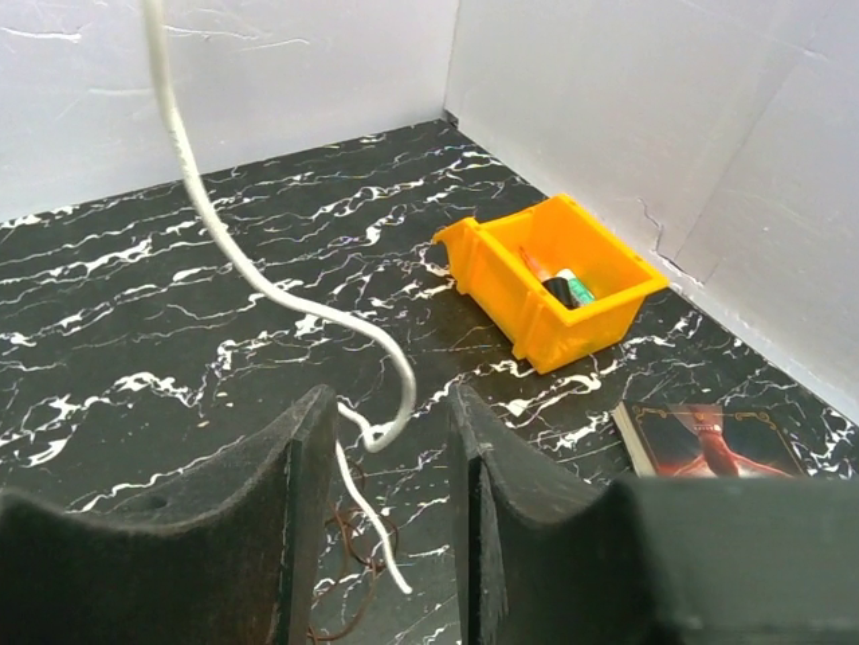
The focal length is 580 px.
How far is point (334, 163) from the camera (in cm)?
69.3
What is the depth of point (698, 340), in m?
0.560
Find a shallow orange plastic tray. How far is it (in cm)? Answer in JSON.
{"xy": [553, 332], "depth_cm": 46.2}
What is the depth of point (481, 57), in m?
0.753
